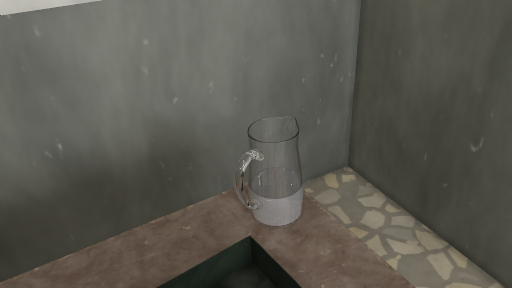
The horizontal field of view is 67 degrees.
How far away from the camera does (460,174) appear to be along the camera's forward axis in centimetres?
155.2

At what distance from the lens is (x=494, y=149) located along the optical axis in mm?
1385

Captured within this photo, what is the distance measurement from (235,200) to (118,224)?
1023 mm

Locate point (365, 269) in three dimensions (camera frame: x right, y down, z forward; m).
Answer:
(0.202, 0.231, 0.707)

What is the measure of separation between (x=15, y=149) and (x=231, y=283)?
1084 millimetres

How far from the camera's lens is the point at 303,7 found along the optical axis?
5.407ft

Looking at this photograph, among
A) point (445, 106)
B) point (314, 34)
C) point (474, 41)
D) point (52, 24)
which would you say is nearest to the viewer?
point (52, 24)

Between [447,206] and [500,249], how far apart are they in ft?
0.831

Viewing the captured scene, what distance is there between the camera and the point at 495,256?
151.6 centimetres

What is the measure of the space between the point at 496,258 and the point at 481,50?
816 mm

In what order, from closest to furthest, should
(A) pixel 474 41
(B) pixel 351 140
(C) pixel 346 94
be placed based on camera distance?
(A) pixel 474 41 < (C) pixel 346 94 < (B) pixel 351 140

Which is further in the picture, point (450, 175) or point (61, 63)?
point (450, 175)

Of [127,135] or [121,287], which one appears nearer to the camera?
[121,287]

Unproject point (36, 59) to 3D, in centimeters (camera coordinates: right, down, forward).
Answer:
(-72.9, -28.1, 127.4)

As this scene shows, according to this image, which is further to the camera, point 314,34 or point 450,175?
point 314,34

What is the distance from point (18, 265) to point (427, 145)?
70.64 inches

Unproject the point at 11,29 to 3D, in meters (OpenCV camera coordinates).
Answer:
(-0.768, -0.359, 1.205)

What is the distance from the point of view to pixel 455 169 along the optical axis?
1567 mm

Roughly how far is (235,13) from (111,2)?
46.5 centimetres

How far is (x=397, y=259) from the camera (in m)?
1.664

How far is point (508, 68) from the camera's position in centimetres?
125.6

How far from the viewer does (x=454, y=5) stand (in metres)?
1.362

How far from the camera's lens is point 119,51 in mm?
1384
